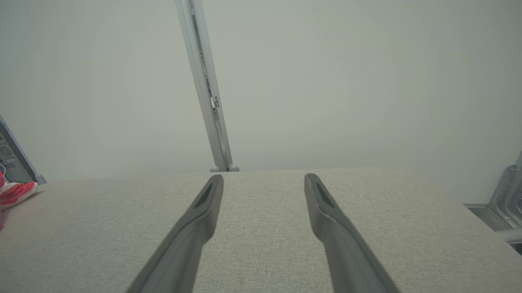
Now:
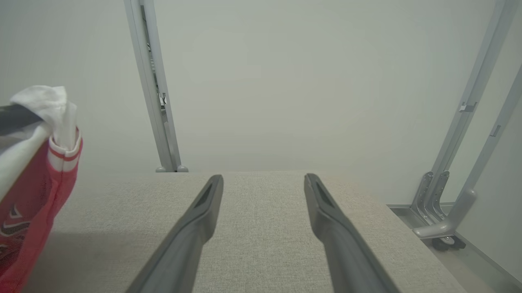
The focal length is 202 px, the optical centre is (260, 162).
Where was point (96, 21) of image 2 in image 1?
[155, 35]
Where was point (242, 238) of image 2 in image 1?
[305, 239]
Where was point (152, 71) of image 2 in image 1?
[205, 77]
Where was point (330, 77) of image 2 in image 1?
[388, 63]
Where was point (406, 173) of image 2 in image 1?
[483, 167]
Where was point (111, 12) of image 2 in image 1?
[167, 24]
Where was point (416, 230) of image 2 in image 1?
[498, 234]
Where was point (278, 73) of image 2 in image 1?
[328, 65]
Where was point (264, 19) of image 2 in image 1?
[312, 10]
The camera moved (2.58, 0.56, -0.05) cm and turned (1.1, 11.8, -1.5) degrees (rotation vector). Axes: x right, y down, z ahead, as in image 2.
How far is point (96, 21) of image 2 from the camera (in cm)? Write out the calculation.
Same point in image 1: (155, 35)
Lens distortion: too large to triangulate
Depth by eye ≈ 54.4 cm
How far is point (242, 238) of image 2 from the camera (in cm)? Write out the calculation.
Same point in image 1: (305, 239)
Lens distortion: small
Corrected for the turn = (305, 239) rotated by (-1.1, -11.8, 1.5) degrees = (261, 242)
Disparity in x = 261 - 242 = 19 px
Pixels from centre = 261 - 260 = 1 px
Depth = (focal length * move right - pixels from centre * move ahead) / disparity = (202 * 2.58 - 1 * (-0.05)) / 19 = (521.16 - (-0.05)) / 19 = 521.21 / 19 = 27.4 cm
